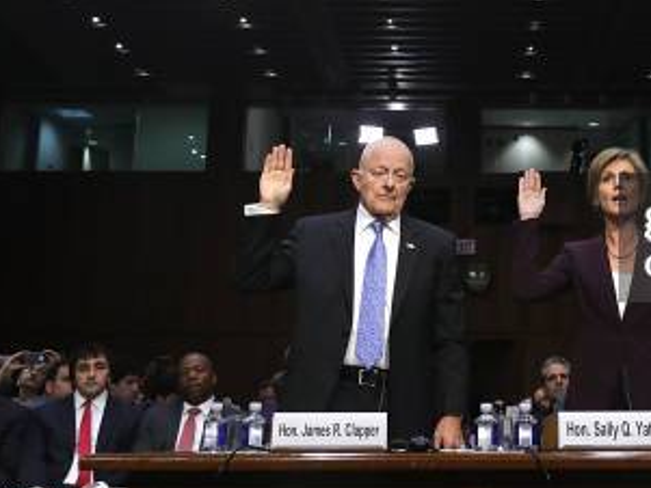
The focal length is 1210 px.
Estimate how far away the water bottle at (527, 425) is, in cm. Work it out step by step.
Edges: (525, 400), (525, 450)
Real size ≈ 11.4 cm
Apparent size = 450 - 400 = 50 px
Depth = focal length * real size / apparent size = 1210 * 11.4 / 50 = 275.9 cm
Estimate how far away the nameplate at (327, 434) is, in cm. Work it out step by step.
Edges: (270, 431), (387, 431)
Real size ≈ 23.0 cm
Apparent size = 387 - 270 = 117 px
Depth = focal length * real size / apparent size = 1210 * 23.0 / 117 = 237.9 cm
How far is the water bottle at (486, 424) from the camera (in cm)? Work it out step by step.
Edges: (485, 402), (488, 451)
Real size ≈ 11.0 cm
Apparent size = sqrt((488 - 485)^2 + (451 - 402)^2) = 49 px
Depth = focal length * real size / apparent size = 1210 * 11.0 / 49 = 271.6 cm
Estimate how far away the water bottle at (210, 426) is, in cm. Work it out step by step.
Edges: (214, 400), (208, 451)
Real size ≈ 10.9 cm
Apparent size = sqrt((214 - 208)^2 + (451 - 400)^2) = 51 px
Depth = focal length * real size / apparent size = 1210 * 10.9 / 51 = 258.6 cm
